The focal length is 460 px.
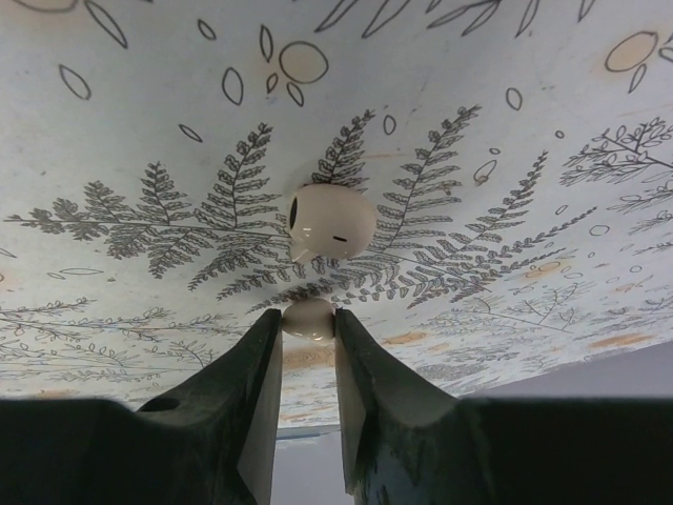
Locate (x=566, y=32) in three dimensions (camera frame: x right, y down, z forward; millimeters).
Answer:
(35, -34, 72)

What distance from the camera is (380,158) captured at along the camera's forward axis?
0.299 feet

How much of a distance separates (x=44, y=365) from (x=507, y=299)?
0.191m

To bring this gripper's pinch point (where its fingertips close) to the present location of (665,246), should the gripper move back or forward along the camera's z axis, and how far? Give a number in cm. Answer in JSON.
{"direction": "forward", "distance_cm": 3.1}

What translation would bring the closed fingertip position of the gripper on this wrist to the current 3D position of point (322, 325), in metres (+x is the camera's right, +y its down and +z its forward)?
(0.004, 0.005, 0.008)

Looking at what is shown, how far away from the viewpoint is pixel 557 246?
0.514 ft

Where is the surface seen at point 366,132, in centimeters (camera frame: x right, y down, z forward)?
(0.5, -2.2, 8.3)

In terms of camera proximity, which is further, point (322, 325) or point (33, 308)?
point (322, 325)

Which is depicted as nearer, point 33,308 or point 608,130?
point 608,130

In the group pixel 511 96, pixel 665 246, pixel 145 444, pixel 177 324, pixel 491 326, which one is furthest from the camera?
pixel 491 326

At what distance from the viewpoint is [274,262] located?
4.89 inches

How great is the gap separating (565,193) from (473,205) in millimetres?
25

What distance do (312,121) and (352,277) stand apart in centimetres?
7.4

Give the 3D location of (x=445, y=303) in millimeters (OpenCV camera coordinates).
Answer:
(45, 21, 192)

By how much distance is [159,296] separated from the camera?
12.9 cm

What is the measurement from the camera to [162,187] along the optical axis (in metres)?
0.085

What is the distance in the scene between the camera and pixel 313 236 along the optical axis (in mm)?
91

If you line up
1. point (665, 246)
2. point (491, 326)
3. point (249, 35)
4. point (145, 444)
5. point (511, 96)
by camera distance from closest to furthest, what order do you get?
point (145, 444)
point (249, 35)
point (511, 96)
point (665, 246)
point (491, 326)

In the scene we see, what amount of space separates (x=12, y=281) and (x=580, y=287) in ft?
0.705

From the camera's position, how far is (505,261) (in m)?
0.160

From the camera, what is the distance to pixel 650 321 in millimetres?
323

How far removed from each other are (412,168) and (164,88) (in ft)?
0.172

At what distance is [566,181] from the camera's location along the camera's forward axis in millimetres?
115

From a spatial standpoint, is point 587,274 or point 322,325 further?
point 587,274

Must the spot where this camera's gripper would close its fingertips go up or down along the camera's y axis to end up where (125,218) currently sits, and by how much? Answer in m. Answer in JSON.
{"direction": "up", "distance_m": 0.027}

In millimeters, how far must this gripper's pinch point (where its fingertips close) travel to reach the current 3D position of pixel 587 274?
121

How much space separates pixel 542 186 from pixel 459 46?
0.058 meters
